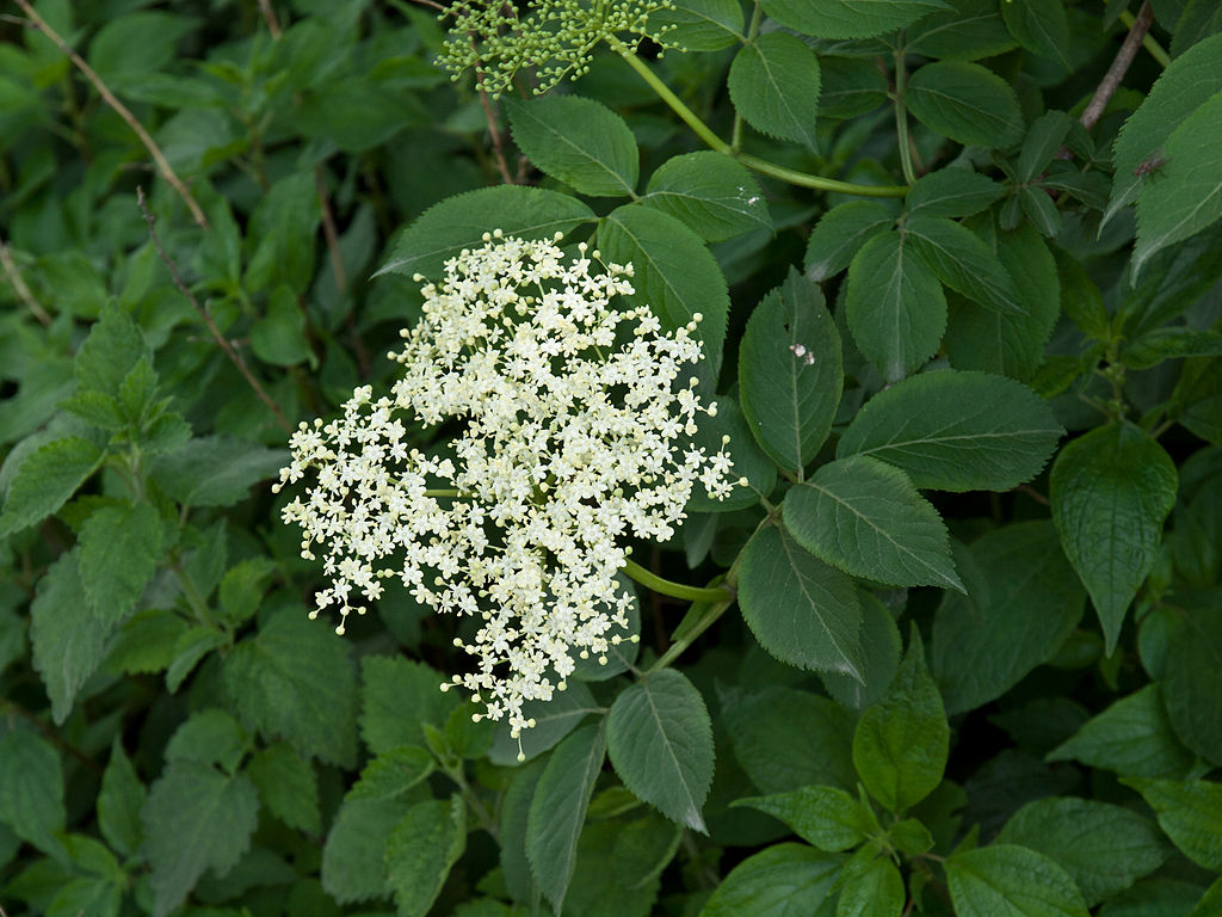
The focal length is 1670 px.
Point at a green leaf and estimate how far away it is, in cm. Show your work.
Location: (1114, 514)
Endpoints: (1109, 653), (1116, 423)
Span in the image = √((1116 - 1109)² + (653 - 423)²) = 230 px
Actual span ≈ 8.2 cm
Distance from the camera = focal length · actual span / span in the image = 1670 · 8.2 / 230 = 59.5 cm
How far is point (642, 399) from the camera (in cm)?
52.8
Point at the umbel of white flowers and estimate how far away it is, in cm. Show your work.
Location: (511, 465)
Endpoints: (445, 684), (610, 266)
Span in the image = √((610 - 445)² + (684 - 266)²) = 449 px
Actual span ≈ 14.4 cm
Distance from the camera = focal length · actual span / span in the image = 1670 · 14.4 / 449 = 53.6 cm
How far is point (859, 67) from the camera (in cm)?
63.1
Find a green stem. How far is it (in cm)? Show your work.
Location: (746, 158)
Endpoints: (611, 45), (902, 195)
Span in the image = √((902 - 611)² + (195 - 45)²) = 327 px
Actual span ≈ 12.0 cm
Distance from the camera = focal length · actual span / span in the image = 1670 · 12.0 / 327 = 61.3 cm
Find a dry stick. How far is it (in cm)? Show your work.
Location: (207, 315)
Endpoints: (136, 189), (288, 430)
Span in the image = √((288 - 136)² + (430 - 189)²) = 285 px
Actual span ≈ 12.9 cm
Distance from the camera = focal length · actual span / span in the image = 1670 · 12.9 / 285 = 75.6 cm
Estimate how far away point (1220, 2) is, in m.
0.590
